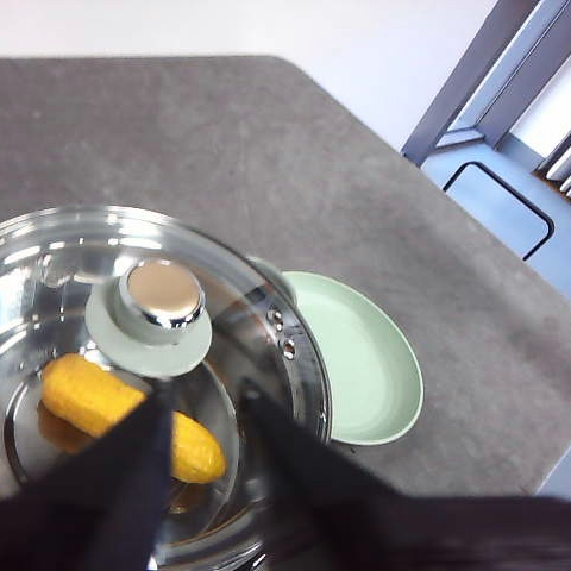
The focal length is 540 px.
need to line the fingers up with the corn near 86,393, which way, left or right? left
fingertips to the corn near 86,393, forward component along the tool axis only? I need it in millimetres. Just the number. 188
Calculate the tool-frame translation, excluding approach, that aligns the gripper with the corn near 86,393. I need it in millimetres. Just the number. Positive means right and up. -78, -116
